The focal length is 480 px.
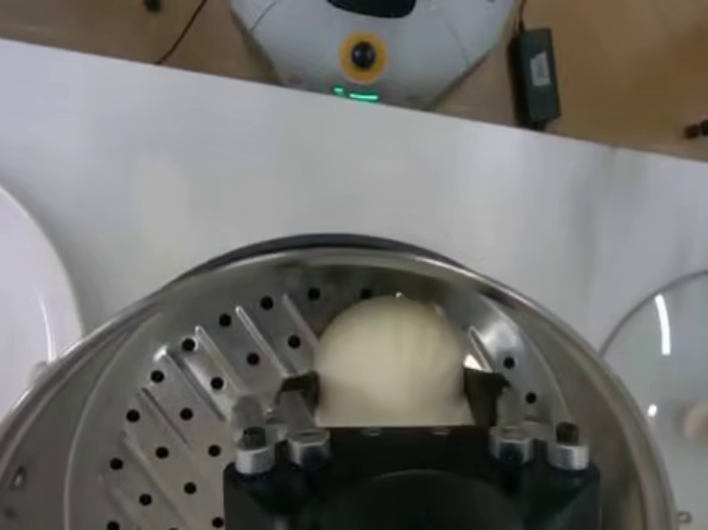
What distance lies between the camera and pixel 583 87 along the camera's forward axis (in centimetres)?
112.6

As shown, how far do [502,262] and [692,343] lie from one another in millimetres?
201

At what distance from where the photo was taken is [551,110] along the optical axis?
1.073 m

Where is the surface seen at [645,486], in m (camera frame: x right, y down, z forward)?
(0.126, 0.095, 0.196)

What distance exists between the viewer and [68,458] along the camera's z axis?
0.245 meters

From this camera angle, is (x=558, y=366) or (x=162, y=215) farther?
(x=162, y=215)

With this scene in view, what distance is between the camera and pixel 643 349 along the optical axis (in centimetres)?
41.9

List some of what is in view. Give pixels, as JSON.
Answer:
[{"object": "baozi", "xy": [391, 357]}]

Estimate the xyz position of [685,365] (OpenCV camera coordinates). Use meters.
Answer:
(0.308, 0.093, 0.424)

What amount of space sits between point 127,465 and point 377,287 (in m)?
0.162

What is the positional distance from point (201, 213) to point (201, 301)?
162 millimetres

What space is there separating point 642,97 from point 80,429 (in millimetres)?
1332

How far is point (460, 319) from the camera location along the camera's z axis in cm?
25.1

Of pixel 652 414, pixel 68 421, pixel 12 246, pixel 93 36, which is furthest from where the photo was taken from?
pixel 93 36

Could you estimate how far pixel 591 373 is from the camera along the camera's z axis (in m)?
0.187

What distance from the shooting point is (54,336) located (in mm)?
366

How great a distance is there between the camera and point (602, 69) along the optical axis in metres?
1.126

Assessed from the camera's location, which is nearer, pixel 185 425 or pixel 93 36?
pixel 185 425
